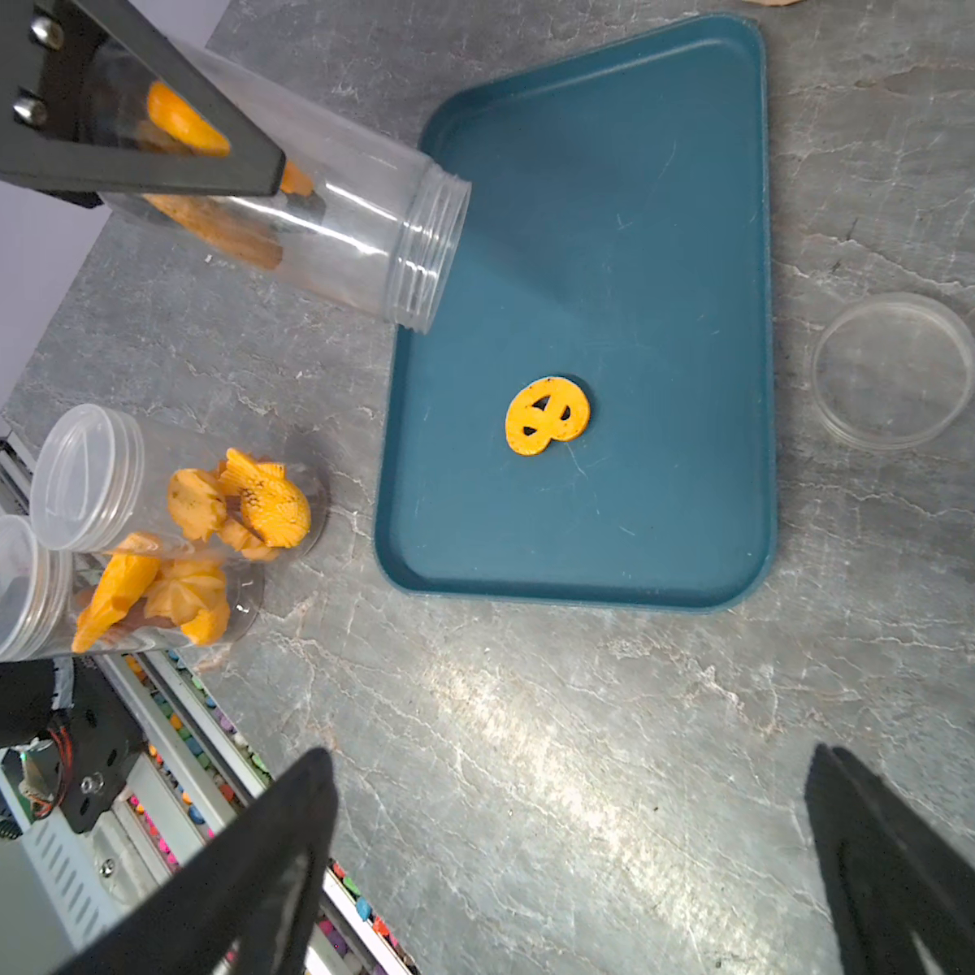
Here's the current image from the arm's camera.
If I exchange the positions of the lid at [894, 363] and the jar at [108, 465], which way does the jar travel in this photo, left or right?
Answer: right
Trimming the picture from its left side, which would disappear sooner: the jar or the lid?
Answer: the jar
